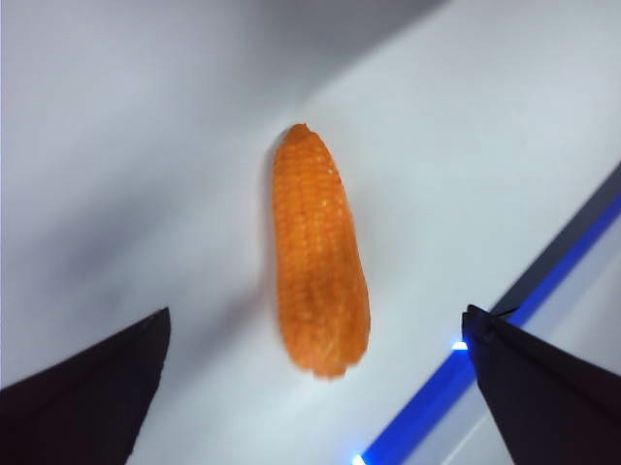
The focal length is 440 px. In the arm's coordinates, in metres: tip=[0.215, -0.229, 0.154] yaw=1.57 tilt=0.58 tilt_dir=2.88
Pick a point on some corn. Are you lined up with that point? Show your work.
Corn: at (324, 319)
Going straight down, the gripper lands at: (288, 322)
Error right in the picture ≈ 0.016 m
Error up in the picture ≈ 0.002 m
Picture right, in the arm's axes = (cos(yaw), sin(yaw)) = (cos(1.57), sin(1.57)) = (0.001, 1.000)
Picture up, in the arm's axes = (-sin(yaw), cos(yaw)) = (-1.000, 0.001)
Move = error right × picture right + error up × picture up = 0.016 × (0.001, 1.000) + 0.002 × (-1.000, 0.001) = (-0.002, 0.016) m
Goal = tip + move = (0.215, -0.229) + (-0.002, 0.016) = (0.213, -0.213) m
Length of the move = √((-0.002)² + 0.016²) = 0.016 m
Lined up (within 0.02 m)? 0.016 < 0.02, so yes
